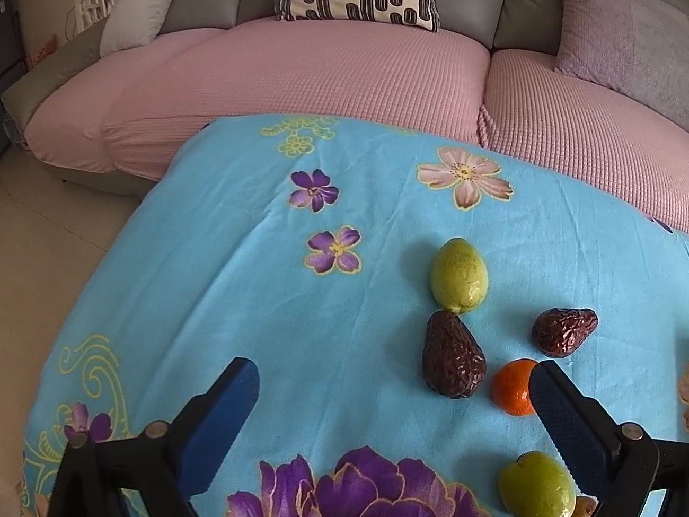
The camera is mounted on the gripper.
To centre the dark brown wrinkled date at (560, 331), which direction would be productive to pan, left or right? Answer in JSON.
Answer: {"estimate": "right"}
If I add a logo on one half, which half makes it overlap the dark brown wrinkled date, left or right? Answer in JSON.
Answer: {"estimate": "right"}
